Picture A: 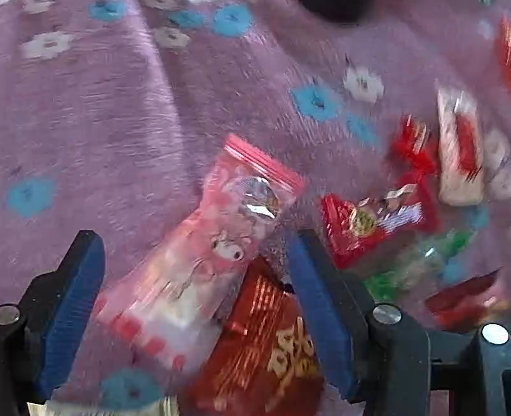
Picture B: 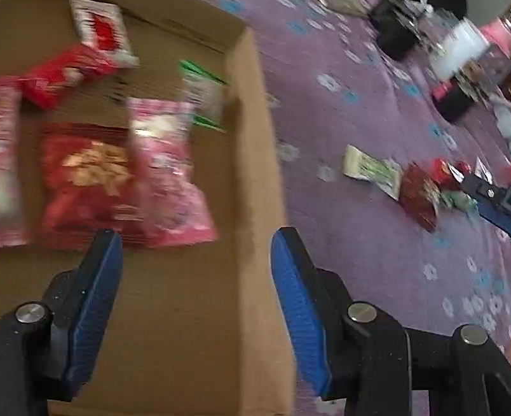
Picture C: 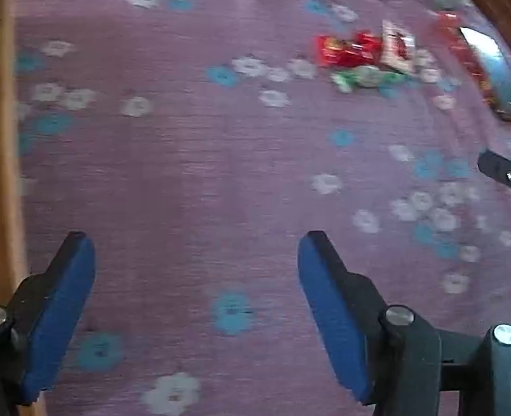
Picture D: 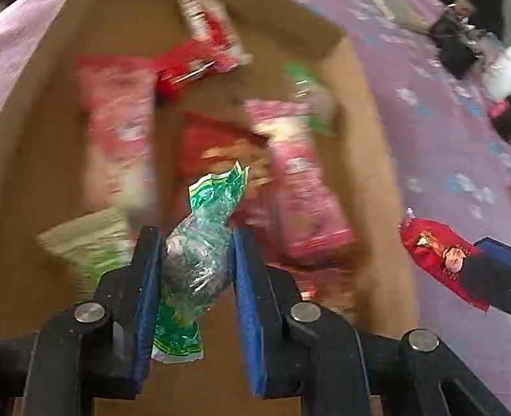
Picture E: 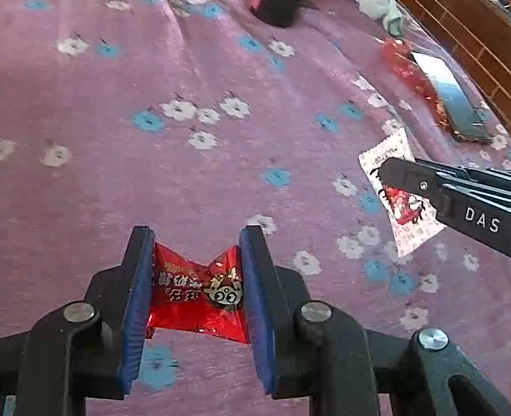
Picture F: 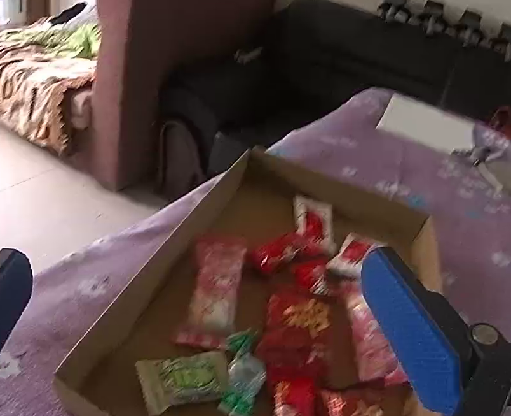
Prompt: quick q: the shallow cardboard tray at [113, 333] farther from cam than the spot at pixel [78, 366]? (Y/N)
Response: Y

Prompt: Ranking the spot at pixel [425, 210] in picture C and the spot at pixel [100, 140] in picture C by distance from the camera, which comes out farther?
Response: the spot at pixel [425, 210] in picture C

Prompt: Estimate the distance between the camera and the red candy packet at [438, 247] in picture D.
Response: roughly 17.4 centimetres

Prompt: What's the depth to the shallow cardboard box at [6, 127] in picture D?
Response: roughly 12.6 centimetres

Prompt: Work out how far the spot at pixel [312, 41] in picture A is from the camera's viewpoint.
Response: roughly 22.8 centimetres

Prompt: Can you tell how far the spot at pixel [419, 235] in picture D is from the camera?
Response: roughly 17.7 centimetres

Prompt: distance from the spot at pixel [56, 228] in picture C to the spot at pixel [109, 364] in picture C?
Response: roughly 7.8 centimetres

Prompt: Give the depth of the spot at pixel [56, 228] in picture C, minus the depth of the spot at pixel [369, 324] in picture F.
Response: -8.0 centimetres

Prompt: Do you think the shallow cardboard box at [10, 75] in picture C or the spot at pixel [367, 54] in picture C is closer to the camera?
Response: the shallow cardboard box at [10, 75] in picture C

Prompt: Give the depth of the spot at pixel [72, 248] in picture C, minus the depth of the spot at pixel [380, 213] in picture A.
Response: -7.8 centimetres

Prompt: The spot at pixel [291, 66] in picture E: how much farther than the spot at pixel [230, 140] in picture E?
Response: roughly 9.6 centimetres

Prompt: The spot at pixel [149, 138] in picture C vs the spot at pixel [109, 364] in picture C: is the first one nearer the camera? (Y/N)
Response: N

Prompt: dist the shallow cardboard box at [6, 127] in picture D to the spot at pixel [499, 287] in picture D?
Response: roughly 21.7 centimetres

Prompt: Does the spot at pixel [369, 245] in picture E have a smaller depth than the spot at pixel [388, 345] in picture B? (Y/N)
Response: N

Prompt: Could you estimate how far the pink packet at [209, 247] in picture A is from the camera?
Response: roughly 14.8 centimetres

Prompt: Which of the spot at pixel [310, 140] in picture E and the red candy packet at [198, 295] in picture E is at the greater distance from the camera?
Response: the spot at pixel [310, 140] in picture E

